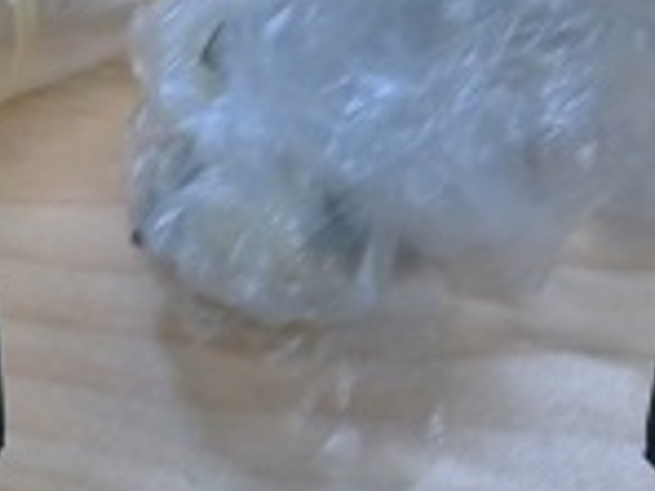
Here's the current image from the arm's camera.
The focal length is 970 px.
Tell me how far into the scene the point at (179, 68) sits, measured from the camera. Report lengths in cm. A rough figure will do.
about 14 cm
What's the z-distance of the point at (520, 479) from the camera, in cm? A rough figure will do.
about 14 cm
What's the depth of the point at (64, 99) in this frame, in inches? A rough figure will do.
about 7 in
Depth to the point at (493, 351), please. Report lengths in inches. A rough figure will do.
about 6 in
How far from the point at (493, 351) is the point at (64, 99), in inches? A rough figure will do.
about 4 in
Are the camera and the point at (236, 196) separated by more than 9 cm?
yes
